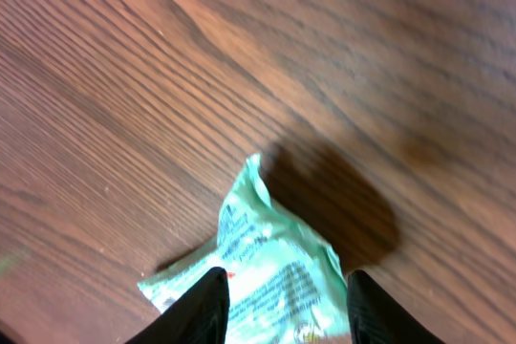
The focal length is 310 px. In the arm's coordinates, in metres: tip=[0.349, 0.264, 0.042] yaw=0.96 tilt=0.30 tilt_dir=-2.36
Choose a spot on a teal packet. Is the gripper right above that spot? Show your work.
Teal packet: pixel (277, 258)
Where the gripper would land: (312, 234)
Offset right in the picture: about -0.013 m
Offset up in the picture: about -0.010 m
Picture right, in the arm's axes = (cos(yaw), sin(yaw)) = (cos(0.96), sin(0.96)) = (0.574, 0.819)
Picture up, in the arm's axes = (-sin(yaw), cos(yaw)) = (-0.819, 0.574)
Move = offset right * picture right + offset up * picture up = -0.013 * (0.574, 0.819) + (-0.010) * (-0.819, 0.574) = (0.001, -0.016) m
Target = tip + move = (0.349, 0.264) + (0.001, -0.016) = (0.350, 0.248) m
Distance to move = sqrt(0.001^2 + (-0.016)^2) = 0.016 m
Lined up (within 0.02 m)? 0.016 < 0.02, so yes
